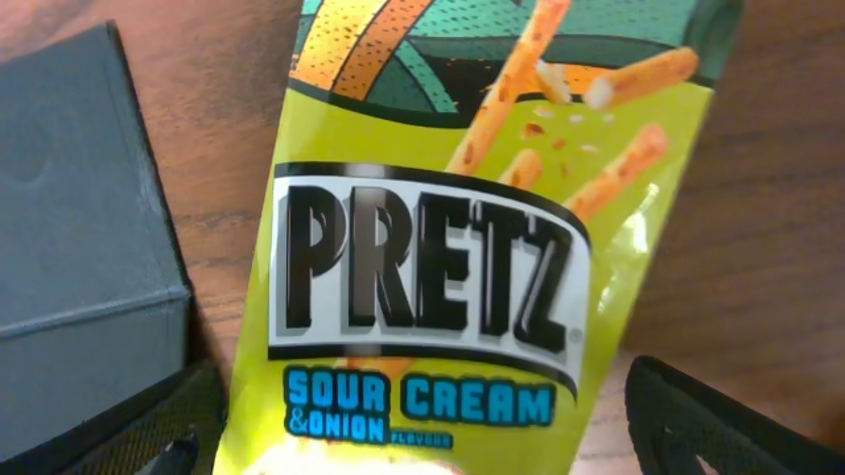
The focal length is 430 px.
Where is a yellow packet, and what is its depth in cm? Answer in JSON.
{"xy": [491, 118], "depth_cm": 7.7}
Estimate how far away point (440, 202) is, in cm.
7.9
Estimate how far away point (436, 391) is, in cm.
8.2
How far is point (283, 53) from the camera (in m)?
0.112
